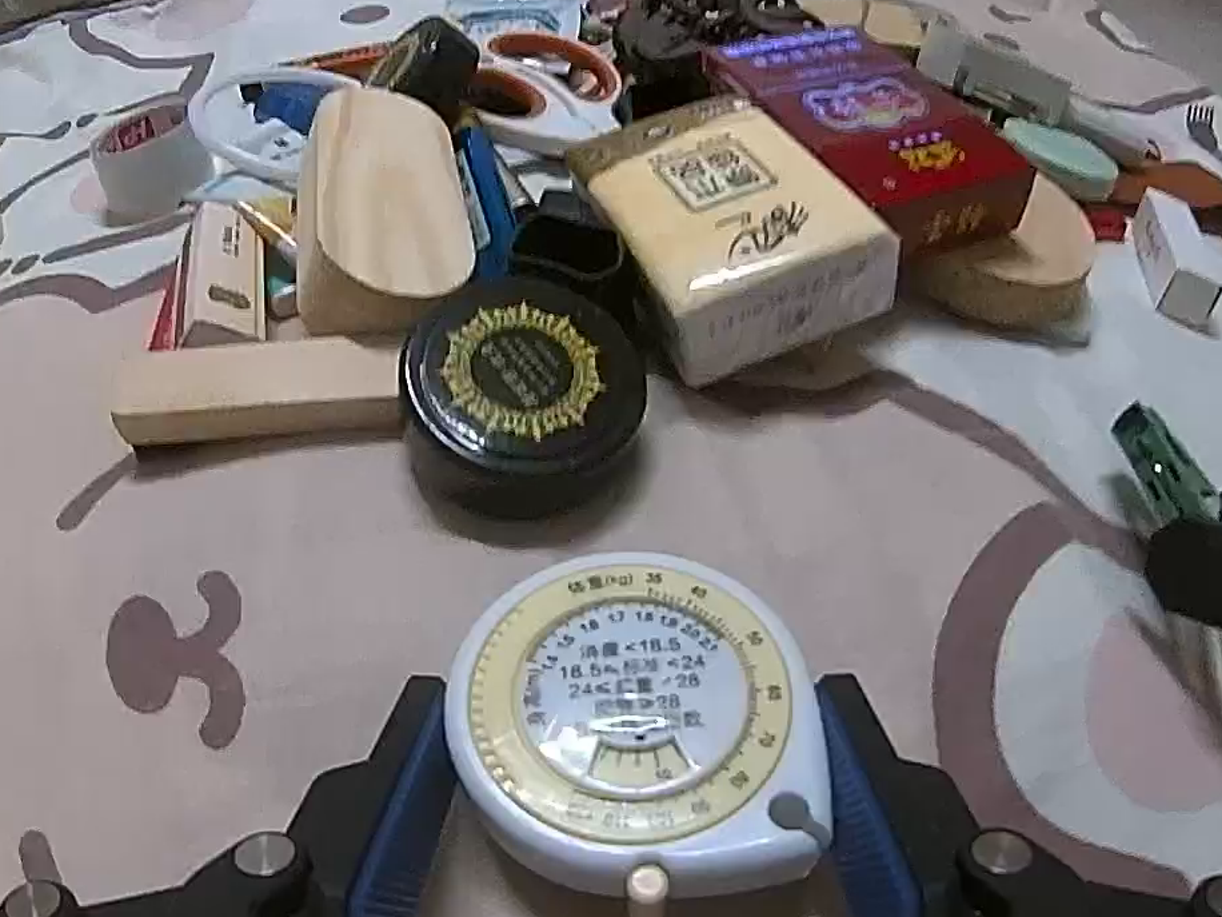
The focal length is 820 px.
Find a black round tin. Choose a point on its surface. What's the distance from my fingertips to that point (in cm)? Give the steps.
Where the fingertips would meet: at (621, 705), depth ~ 13.1 cm
Black round tin: at (520, 394), depth ~ 15.4 cm
Ahead = object depth - fingertip depth = 15.4 - 13.1 = 2.3 cm
Right of the fingertips ~ -1.9 cm
Down from the fingertips ~ -5.3 cm
Distance = sqrt(ahead**2 + right**2 + down**2) = sqrt(2.3**2 + (-1.9)**2 + (-5.3)**2) = 6.1 cm
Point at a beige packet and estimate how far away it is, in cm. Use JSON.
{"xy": [741, 234], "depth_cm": 16.7}
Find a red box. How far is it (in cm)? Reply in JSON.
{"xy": [867, 140], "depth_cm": 18.9}
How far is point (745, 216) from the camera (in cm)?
17.0
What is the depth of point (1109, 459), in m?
0.18
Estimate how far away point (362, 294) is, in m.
0.17
